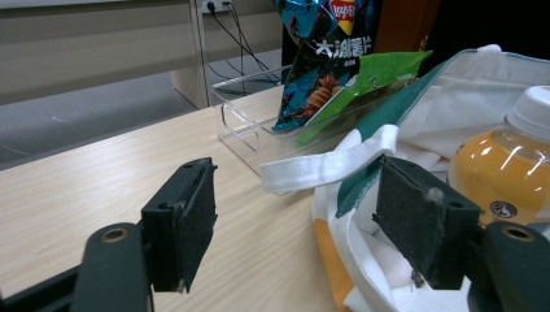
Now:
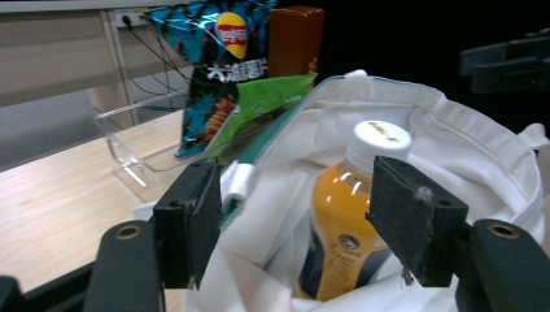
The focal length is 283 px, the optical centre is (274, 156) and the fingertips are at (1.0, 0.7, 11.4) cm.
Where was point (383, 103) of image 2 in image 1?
[509, 83]
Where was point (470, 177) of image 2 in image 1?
out of view
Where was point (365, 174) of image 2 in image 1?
[535, 139]
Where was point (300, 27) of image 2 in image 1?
[419, 2]
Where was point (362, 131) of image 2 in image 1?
[536, 96]
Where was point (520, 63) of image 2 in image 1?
out of view
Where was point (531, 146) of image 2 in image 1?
out of view
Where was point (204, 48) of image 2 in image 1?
[315, 24]
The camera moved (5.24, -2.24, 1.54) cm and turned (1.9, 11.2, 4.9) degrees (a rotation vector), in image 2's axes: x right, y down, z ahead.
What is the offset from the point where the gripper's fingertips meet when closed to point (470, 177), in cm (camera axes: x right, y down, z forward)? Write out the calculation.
Same point in image 1: out of view, so can't triangulate
Depth by eye ≈ 28.1 cm
Right of the camera = (x − centre x) × depth ÷ focal length = (470 − 274) × 28.1 ÷ 283 = 19.5 cm
Down from the camera = (y − centre y) × depth ÷ focal length = (177 − 156) × 28.1 ÷ 283 = 2.1 cm
From the fingertips = (right, down, depth) − fingertips = (19.5, 2.1, 28.1) − (1.0, 0.7, 11.4) = (18.5, 1.4, 16.7) cm
Between the fingers? no
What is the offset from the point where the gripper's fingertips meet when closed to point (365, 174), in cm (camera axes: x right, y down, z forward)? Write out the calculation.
Same point in image 1: (535, 139)
Lens distortion: small
Corrected for the turn = (535, 139) rotated by (-1.9, -11.2, -4.9) degrees = (445, 133)
Disparity in x = 445 − 365 = 80 px
Pixels from centre = 445 − 274 = 171 px
Depth = (focal length × move right − pixels from centre × move ahead) ÷ disparity = (283 × 5.24 − 171 × 1.54) ÷ 80 = (1482.92 − 263.34) ÷ 80 = 1219.58 ÷ 80 = 15.2 cm
Right of the camera = (x − centre x) × depth ÷ focal length = (365 − 274) × 15.2 ÷ 283 = 4.9 cm
Down from the camera = (y − centre y) × depth ÷ focal length = (174 − 156) × 15.2 ÷ 283 = 1.0 cm
From the fingertips = (right, down, depth) − fingertips = (4.9, 1.0, 15.2) − (1.0, 0.7, 11.4) = (3.9, 0.3, 3.8) cm
Between the fingers? no
